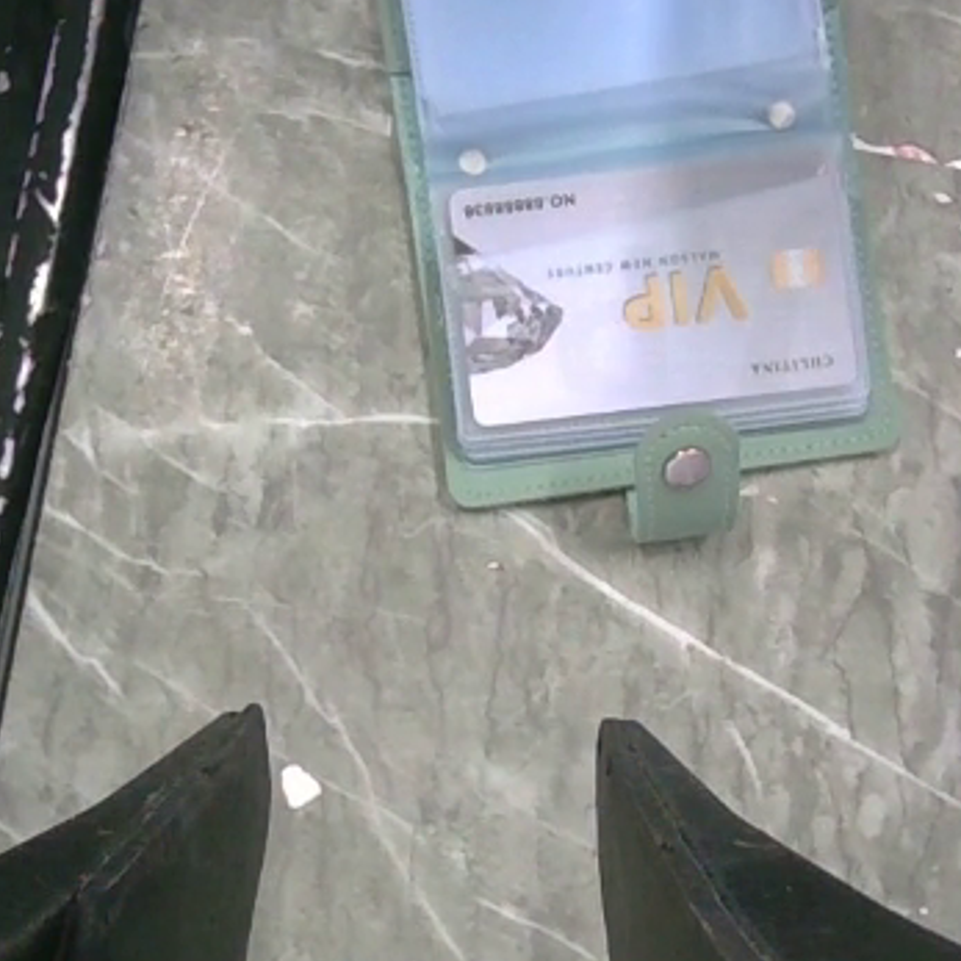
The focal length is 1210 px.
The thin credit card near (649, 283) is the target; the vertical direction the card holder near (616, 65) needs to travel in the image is down.
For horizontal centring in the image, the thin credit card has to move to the left.
